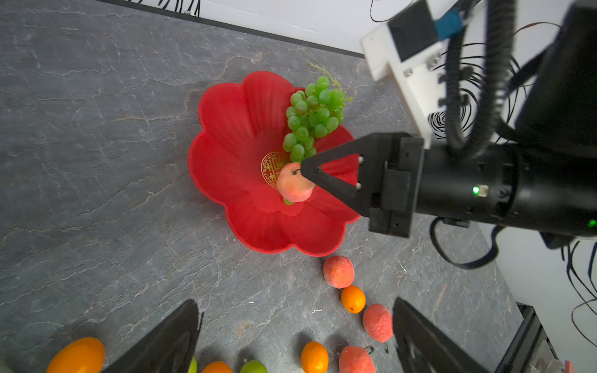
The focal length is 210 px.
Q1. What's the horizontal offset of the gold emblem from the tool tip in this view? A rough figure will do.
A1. 3 centimetres to the left.

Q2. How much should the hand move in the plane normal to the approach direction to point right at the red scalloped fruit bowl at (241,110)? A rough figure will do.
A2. 8 centimetres to the left, 5 centimetres up.

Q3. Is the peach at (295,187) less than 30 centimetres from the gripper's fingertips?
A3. Yes.

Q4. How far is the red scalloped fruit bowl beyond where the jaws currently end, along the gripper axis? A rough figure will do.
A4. Around 25 centimetres.

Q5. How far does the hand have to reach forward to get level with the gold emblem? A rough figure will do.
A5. Around 25 centimetres.

